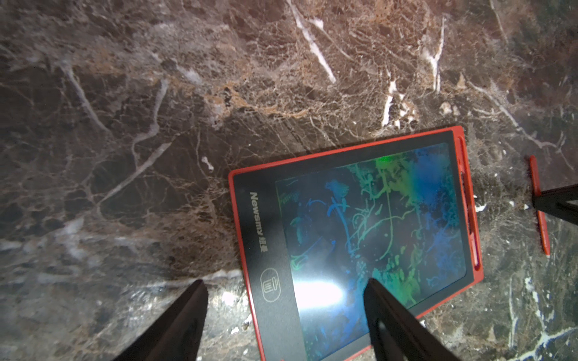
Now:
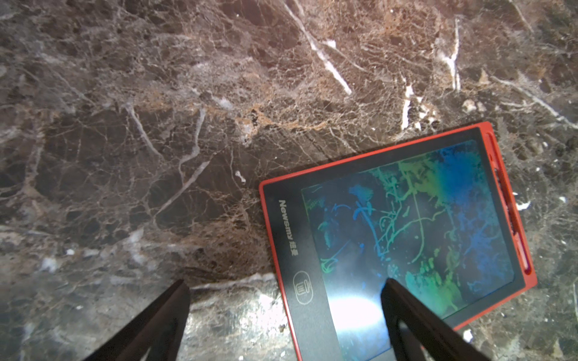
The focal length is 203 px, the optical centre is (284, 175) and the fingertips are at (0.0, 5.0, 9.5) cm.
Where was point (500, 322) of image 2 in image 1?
[450, 312]
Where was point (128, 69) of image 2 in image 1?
[65, 17]
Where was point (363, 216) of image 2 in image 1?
[337, 212]
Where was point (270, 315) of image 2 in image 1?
[233, 313]
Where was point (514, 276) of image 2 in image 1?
[465, 272]
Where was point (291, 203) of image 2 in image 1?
[265, 196]
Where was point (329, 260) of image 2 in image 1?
[299, 256]
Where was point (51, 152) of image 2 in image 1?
out of view
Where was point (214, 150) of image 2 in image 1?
[177, 130]
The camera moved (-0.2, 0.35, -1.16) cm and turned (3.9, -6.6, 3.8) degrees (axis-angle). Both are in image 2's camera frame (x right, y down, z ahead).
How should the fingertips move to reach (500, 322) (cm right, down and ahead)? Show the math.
Match in image 1: (450, 312)
Lens distortion: small, but non-square pixels can throw off triangulation
Depth by eye: about 17.2 cm
Right of the camera: about 18.4 cm
Down from the camera: about 11.7 cm
From the fingertips = (right, down, depth) - fingertips = (18.4, 11.7, 17.2) - (0.0, 5.0, 9.5) = (18.4, 6.7, 7.7) cm
Between the fingers? no
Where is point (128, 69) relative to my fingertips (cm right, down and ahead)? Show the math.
Match in image 1: (65, 17)
Lens distortion: small
Corrected for the turn = (65, 17) rotated by (-3.9, 6.6, -3.8) degrees = (110, 65)
Shift in x = 110 - 128 = -18 px
Pixels from centre = 110 - 284 = -174 px
Depth = (focal length * move right - pixels from centre * move ahead) / shift = (203 * (-0.2) - (-174) * (-1.16)) / (-18) = (-40.6 - 201.84) / (-18) = -242.44 / (-18) = 13.5 cm
Right of the camera: about -10.4 cm
Down from the camera: about -6.6 cm
From the fingertips = (right, down, depth) - fingertips = (-10.4, -6.6, 13.5) - (0.0, 5.0, 9.5) = (-10.4, -11.6, 4.0) cm
Between the fingers? no
